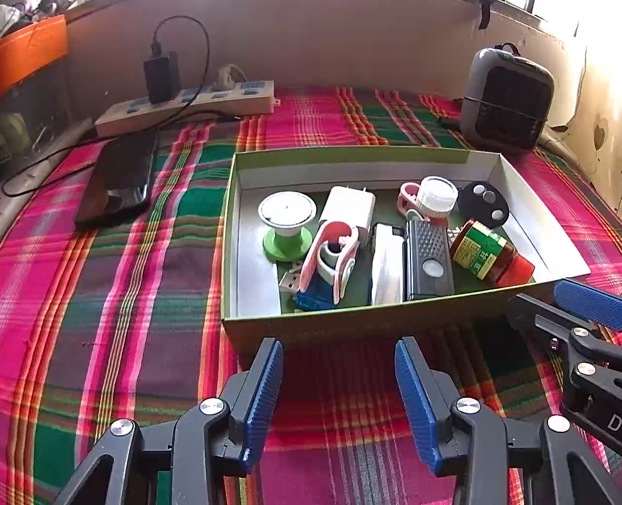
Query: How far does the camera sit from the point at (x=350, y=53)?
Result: 16.6 inches
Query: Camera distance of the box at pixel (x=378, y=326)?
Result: 5.9 inches
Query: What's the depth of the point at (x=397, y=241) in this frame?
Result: 7.8 inches
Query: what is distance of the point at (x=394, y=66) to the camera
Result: 17.2 inches
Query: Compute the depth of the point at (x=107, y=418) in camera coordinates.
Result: 4.9 inches
